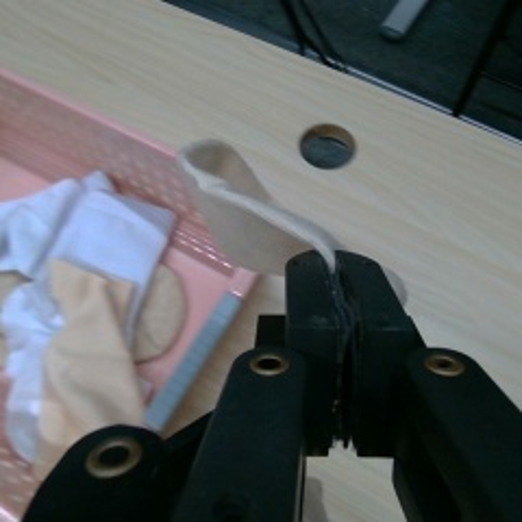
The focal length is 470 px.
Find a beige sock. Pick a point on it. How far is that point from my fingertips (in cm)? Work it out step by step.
Where the fingertips would meet: pixel (323, 288), depth ≈ 11.2 cm
Beige sock: pixel (92, 394), depth ≈ 28.1 cm
Ahead = object depth - fingertip depth = 28.1 - 11.2 = 16.9 cm
Right of the fingertips ≈ -12.4 cm
Down from the fingertips ≈ 7.4 cm
Straight-line distance = √(ahead² + right² + down²) = √(16.9² + (-12.4)² + 7.4²) = 22.2 cm
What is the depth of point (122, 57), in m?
0.449
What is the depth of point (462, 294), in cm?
35.0
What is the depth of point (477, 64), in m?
1.005
